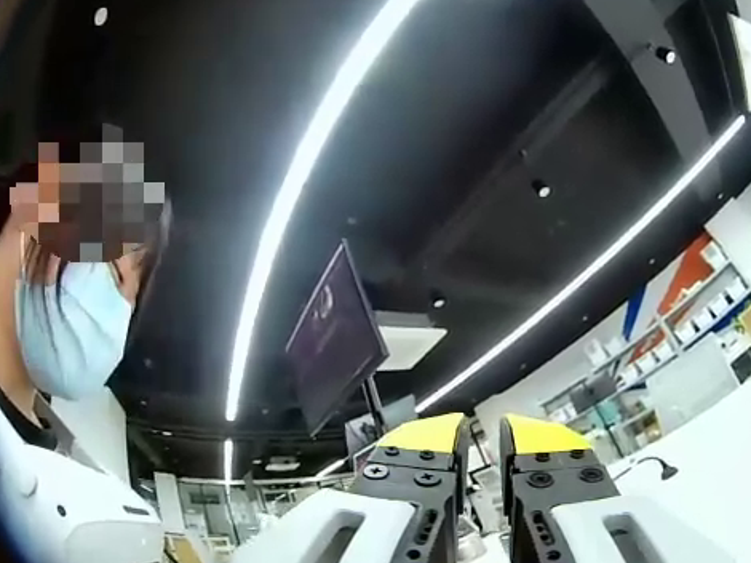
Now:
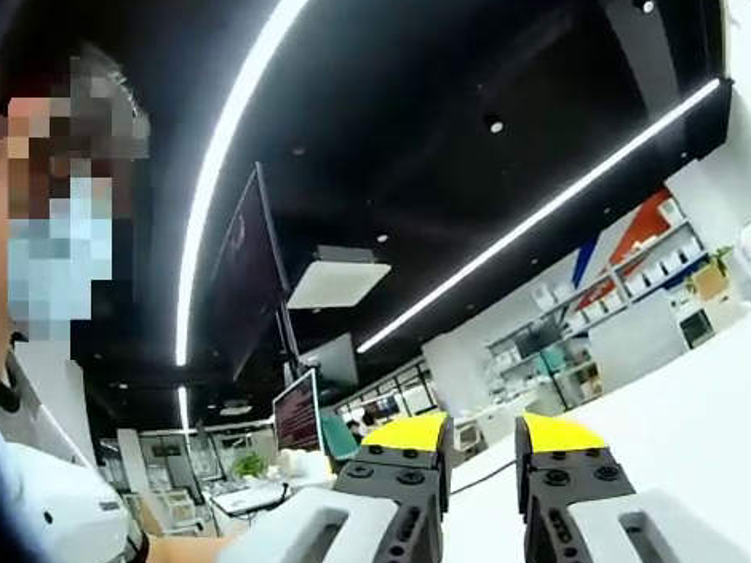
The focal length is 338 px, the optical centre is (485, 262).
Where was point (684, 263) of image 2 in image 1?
[730, 304]
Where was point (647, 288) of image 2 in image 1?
[697, 334]
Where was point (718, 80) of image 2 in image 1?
[743, 116]
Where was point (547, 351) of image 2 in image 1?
[602, 405]
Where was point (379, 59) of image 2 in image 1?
[428, 132]
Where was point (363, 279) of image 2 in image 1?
[419, 342]
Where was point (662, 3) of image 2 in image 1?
[681, 50]
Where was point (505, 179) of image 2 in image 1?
[553, 240]
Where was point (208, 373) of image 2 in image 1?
[257, 429]
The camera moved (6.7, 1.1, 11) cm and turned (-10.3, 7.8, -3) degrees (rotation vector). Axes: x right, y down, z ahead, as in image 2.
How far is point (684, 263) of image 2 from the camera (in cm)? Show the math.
Same point in image 1: (730, 304)
Lens distortion: too large to triangulate
Depth by eye ≈ 430.3 cm
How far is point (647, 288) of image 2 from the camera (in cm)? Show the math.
Same point in image 1: (697, 334)
Lens distortion: too large to triangulate
Depth by eye ≈ 460.9 cm
